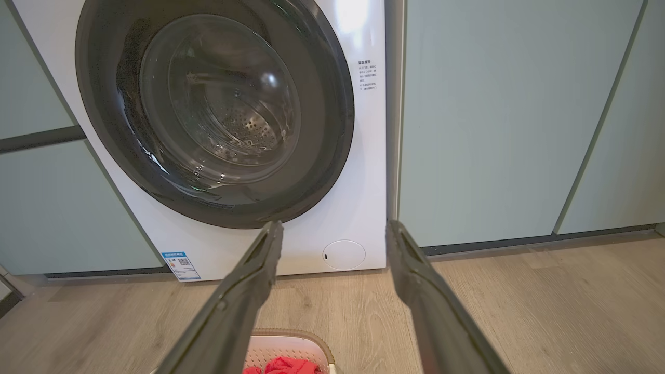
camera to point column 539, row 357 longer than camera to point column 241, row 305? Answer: yep
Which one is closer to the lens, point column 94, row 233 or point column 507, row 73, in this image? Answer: point column 507, row 73
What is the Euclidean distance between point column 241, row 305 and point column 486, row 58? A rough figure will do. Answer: 548 mm
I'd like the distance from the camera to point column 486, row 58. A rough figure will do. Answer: 445 mm
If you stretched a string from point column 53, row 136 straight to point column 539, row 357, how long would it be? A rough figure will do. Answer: 1102 mm
